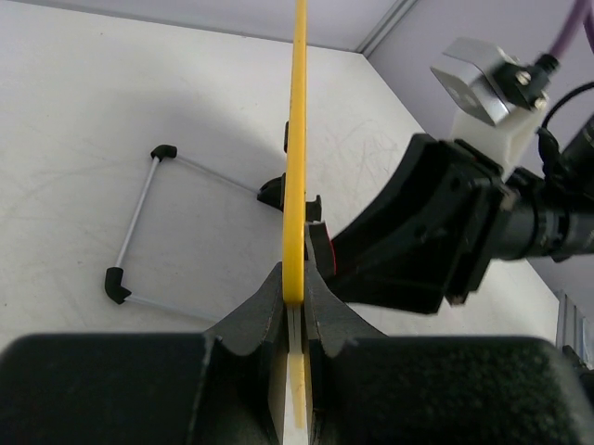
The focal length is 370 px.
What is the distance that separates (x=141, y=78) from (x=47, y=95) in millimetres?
100

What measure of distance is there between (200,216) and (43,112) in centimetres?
14.9

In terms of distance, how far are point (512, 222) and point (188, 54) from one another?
410mm

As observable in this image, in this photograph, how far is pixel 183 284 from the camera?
283mm

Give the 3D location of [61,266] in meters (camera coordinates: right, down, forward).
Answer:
(-0.157, 0.025, 0.238)

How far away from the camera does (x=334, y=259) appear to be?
0.241 meters

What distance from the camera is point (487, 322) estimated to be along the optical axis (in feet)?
1.751

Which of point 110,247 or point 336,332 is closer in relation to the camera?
point 336,332

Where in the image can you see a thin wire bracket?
(136, 218)

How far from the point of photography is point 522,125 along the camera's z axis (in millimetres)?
192

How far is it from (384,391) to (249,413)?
0.112 feet

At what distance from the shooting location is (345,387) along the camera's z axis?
41mm

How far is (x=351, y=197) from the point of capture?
49.2 centimetres

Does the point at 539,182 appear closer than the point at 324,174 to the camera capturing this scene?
Yes

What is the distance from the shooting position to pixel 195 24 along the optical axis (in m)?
0.503

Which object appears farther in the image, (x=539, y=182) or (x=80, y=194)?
(x=80, y=194)

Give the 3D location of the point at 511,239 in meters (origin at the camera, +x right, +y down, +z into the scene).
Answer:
(0.132, 0.007, 0.224)

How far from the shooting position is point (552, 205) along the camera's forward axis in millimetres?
230
